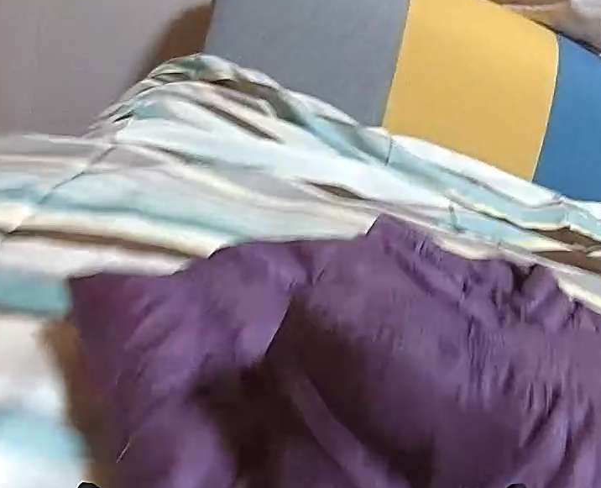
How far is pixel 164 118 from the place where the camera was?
68.1 centimetres

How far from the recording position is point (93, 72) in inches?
50.41

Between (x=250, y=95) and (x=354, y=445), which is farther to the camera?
(x=250, y=95)

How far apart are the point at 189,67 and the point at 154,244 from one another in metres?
0.697

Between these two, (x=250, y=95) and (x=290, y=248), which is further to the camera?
(x=250, y=95)

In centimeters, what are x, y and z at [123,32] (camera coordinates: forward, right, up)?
(123.8, -45.3, 57.6)

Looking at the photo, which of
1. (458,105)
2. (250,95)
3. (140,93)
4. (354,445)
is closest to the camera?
(354,445)

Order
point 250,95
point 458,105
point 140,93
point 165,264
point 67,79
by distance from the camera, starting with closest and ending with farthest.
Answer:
point 165,264
point 140,93
point 250,95
point 458,105
point 67,79

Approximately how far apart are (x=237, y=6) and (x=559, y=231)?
807mm

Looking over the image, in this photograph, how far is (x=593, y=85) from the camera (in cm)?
109.0

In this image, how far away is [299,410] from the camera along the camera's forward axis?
7.07 inches

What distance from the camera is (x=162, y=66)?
3.152ft

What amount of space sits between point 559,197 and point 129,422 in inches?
44.49

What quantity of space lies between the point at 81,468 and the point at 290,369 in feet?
0.311

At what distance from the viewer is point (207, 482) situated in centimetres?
15.8

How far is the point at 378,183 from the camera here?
0.657 m

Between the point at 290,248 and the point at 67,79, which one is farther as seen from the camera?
the point at 67,79

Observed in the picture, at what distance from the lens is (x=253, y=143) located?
0.641 m

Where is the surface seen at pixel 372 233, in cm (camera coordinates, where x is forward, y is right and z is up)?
(41.1, 5.7, 0.9)

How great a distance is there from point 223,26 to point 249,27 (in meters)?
0.050

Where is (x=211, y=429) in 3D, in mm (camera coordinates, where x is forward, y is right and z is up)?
(179, -33, -67)

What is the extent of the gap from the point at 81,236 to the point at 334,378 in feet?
0.768

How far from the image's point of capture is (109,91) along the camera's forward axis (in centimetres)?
130.7
